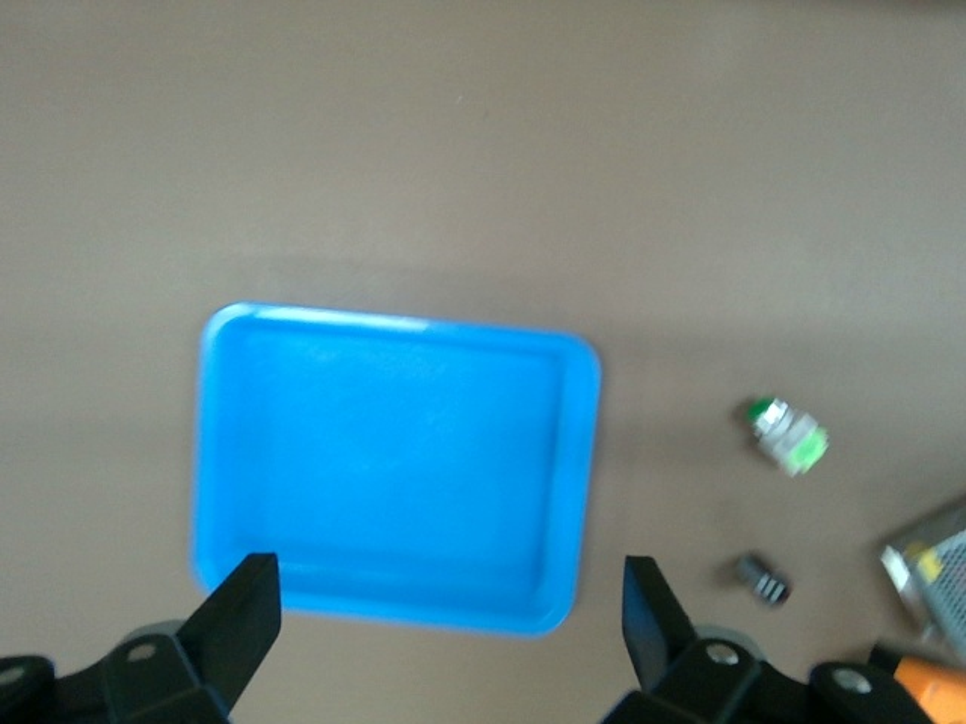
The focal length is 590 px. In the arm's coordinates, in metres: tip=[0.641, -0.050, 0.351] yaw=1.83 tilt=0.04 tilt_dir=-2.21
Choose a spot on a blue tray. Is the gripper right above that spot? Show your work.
Blue tray: at (403, 456)
Going straight down, the gripper lands at: (485, 415)
Offset right in the picture ≈ -0.074 m
Offset up in the picture ≈ -0.035 m
Picture right, in the arm's axes = (cos(yaw), sin(yaw)) = (cos(1.83), sin(1.83)) = (-0.256, 0.967)
Picture up, in the arm's axes = (-sin(yaw), cos(yaw)) = (-0.967, -0.256)
Move = offset right * picture right + offset up * picture up = -0.074 * (-0.256, 0.967) + (-0.035) * (-0.967, -0.256) = (0.053, -0.063) m
Target = tip + move = (0.641, -0.050) + (0.053, -0.063) = (0.694, -0.113) m
Length of the move = sqrt(0.053^2 + (-0.063)^2) = 0.082 m
Lined up (within 0.02 m)? 0.082 >= 0.02, so no
